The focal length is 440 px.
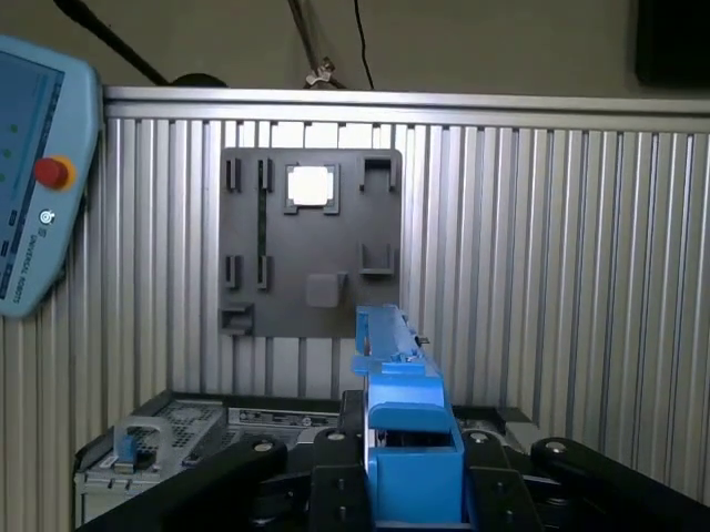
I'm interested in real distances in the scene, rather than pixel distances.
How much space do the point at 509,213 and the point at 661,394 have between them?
0.917ft

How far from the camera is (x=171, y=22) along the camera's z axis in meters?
1.288

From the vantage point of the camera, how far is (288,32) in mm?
1288

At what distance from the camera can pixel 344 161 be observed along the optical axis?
0.499 m

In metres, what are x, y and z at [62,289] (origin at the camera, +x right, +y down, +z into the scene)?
(-0.342, 0.021, 0.510)

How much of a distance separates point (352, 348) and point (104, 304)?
0.294 m

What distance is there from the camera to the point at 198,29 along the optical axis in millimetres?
1288

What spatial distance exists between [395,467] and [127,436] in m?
0.337

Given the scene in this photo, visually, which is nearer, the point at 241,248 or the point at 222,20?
the point at 241,248

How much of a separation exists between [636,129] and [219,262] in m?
0.505

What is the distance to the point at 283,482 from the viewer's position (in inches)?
4.04

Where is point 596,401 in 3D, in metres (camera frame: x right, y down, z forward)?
(0.285, 0.153, 0.513)

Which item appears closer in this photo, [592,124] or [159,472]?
[159,472]

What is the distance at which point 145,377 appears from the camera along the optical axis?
513 mm

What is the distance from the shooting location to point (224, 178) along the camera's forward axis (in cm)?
49.1

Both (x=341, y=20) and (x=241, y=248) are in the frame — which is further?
(x=341, y=20)

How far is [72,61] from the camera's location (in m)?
0.464

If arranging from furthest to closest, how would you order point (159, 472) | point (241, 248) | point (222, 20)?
point (222, 20)
point (241, 248)
point (159, 472)

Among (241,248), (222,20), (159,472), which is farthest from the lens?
(222,20)

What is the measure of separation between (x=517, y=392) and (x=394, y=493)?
1.515 ft

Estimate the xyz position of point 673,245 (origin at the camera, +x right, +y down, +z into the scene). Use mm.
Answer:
(371, -31, 505)

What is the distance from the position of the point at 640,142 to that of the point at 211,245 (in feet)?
1.677

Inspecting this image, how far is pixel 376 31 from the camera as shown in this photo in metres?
1.288
